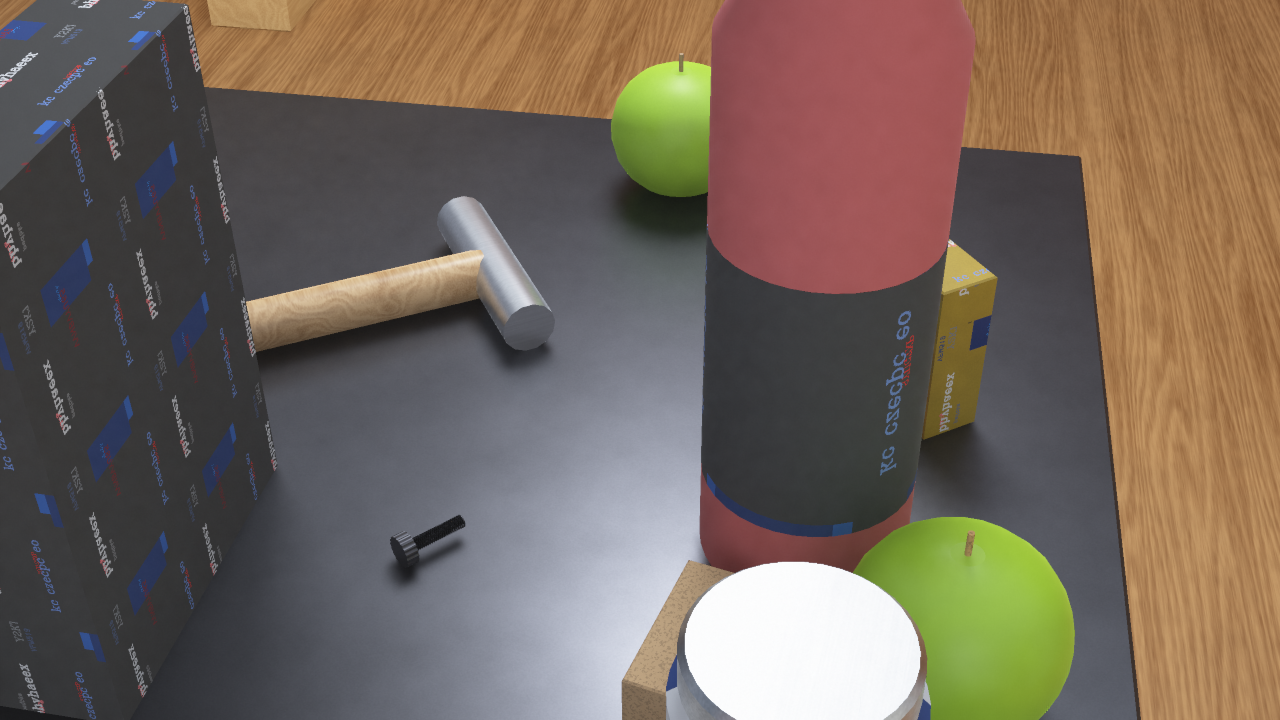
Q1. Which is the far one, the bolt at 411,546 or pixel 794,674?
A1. bolt at 411,546

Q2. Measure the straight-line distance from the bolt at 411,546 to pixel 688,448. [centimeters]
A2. 13.9

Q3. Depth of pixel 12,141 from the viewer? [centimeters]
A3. 48.1

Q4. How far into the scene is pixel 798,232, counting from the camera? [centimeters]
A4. 52.0

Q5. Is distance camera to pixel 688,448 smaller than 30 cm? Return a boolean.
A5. false

